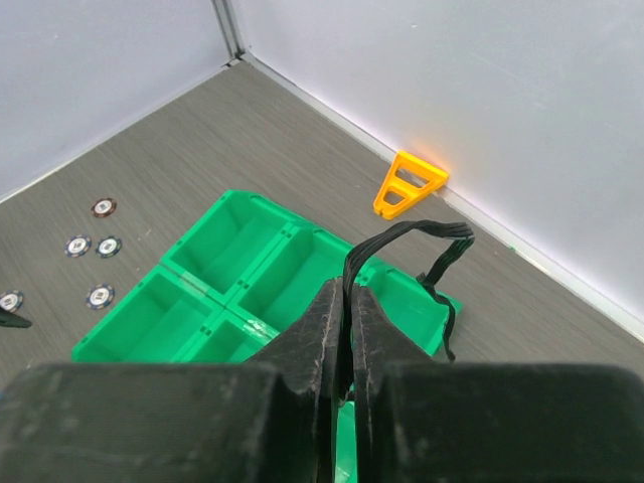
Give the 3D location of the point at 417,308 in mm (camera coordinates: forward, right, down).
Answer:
(590, 132, 92)

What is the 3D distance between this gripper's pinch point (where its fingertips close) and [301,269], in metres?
0.499

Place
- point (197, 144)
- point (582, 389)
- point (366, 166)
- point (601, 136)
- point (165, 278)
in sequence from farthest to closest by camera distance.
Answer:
point (197, 144) → point (366, 166) → point (165, 278) → point (601, 136) → point (582, 389)

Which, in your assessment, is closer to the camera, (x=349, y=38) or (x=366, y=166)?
(x=349, y=38)

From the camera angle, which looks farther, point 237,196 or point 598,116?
point 237,196

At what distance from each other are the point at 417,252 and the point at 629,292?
0.287 metres

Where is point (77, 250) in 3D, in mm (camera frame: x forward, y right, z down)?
(716, -384, 14)

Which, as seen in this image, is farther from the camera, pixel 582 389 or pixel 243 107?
pixel 243 107

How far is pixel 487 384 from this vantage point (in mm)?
33

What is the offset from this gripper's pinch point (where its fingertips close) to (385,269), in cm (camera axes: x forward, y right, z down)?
(42.9, 7.8, 2.0)

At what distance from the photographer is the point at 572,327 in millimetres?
555

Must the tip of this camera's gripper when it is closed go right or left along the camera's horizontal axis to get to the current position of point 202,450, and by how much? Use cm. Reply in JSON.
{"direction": "left", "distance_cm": 1.7}

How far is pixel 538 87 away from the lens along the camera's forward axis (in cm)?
46.9

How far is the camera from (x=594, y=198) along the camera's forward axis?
0.498m

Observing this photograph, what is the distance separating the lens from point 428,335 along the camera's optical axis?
571 millimetres

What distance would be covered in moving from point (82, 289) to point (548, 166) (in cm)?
68.0

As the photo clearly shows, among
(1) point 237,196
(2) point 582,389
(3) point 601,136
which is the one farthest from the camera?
(1) point 237,196

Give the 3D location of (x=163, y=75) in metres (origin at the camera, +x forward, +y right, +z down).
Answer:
(0.920, -0.324, -0.341)

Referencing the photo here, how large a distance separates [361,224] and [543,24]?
1.185 ft

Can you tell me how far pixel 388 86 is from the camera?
671mm

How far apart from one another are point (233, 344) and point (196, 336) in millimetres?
69

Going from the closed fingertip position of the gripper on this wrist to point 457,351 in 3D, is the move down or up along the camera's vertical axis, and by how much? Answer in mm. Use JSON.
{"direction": "down", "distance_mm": 127}

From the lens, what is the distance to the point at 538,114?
0.490m

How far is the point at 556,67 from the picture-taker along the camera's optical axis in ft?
1.439

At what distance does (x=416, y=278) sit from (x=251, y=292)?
9.07 inches

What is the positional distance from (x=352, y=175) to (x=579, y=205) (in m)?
0.351

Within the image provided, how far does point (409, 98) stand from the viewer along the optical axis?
65.2 cm
